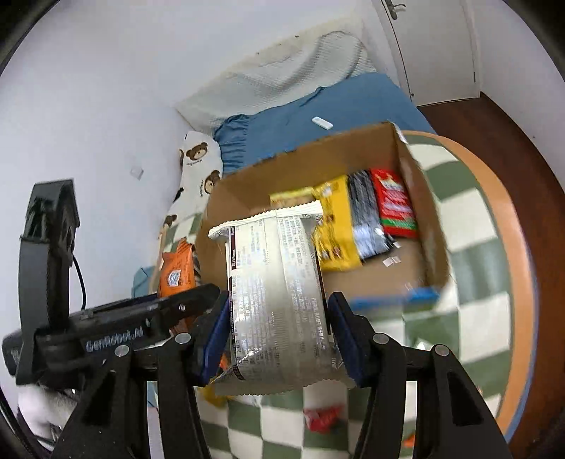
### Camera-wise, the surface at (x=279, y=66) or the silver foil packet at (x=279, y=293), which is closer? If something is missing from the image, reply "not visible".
The silver foil packet at (x=279, y=293)

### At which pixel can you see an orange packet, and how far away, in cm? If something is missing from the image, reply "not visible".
(x=177, y=268), 15.6cm

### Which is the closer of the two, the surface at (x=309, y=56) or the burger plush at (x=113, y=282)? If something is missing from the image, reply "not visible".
not visible

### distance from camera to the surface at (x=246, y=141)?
133.2cm

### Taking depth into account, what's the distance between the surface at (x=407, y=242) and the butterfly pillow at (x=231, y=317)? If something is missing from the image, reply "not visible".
not visible

